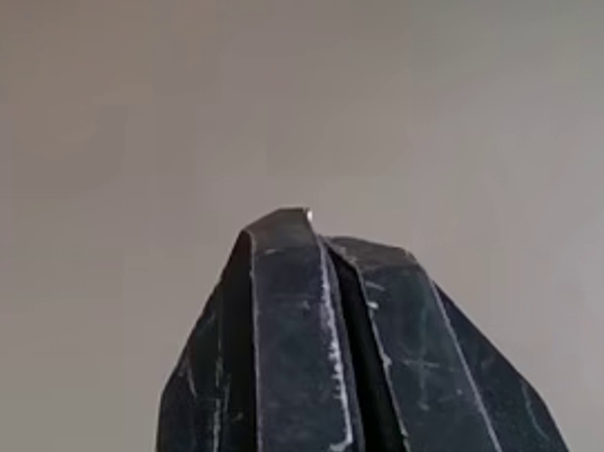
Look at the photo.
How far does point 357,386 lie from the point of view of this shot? 6.9 centimeters.
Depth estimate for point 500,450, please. 6.4 centimeters.
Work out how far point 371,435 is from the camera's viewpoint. 6.6 centimeters.
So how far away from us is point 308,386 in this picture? 6.7 centimeters.
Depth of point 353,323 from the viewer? 7.5 centimeters.
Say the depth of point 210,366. 7.2 centimeters.
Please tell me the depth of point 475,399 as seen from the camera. 6.8 centimeters.
